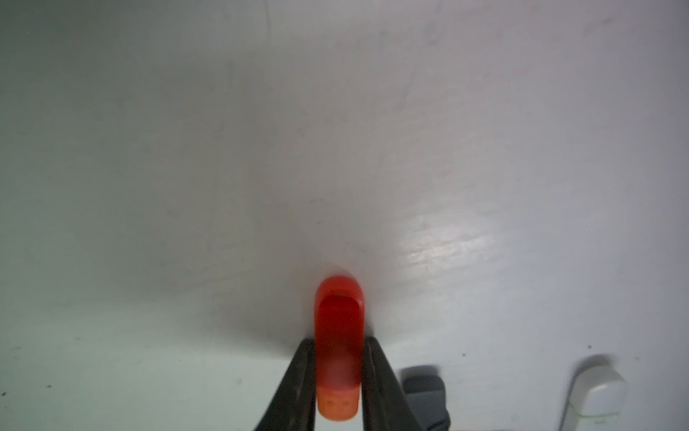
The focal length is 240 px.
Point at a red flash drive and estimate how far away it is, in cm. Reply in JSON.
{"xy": [338, 310], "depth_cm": 7.5}
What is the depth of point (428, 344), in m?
0.093
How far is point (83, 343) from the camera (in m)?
0.090
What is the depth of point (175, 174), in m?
0.067
